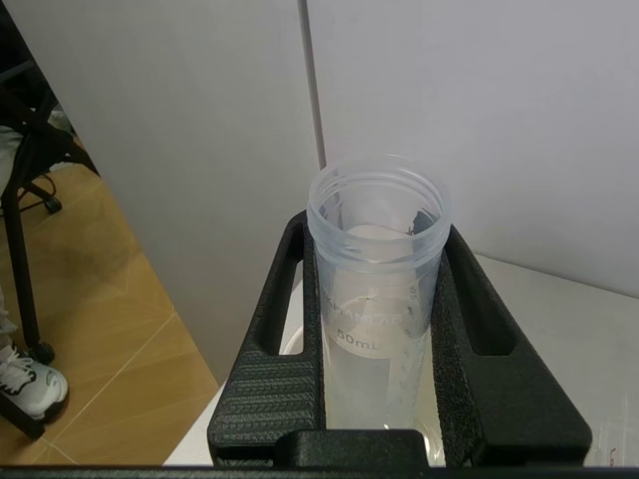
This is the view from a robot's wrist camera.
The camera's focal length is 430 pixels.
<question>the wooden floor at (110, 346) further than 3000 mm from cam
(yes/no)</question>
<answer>No</answer>
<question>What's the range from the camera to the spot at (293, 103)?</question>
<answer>Around 319 mm</answer>
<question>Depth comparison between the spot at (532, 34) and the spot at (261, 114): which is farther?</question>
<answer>The spot at (261, 114)</answer>
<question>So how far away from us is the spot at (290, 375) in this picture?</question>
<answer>Around 75 mm</answer>
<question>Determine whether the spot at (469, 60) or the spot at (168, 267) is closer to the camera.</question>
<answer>The spot at (469, 60)</answer>
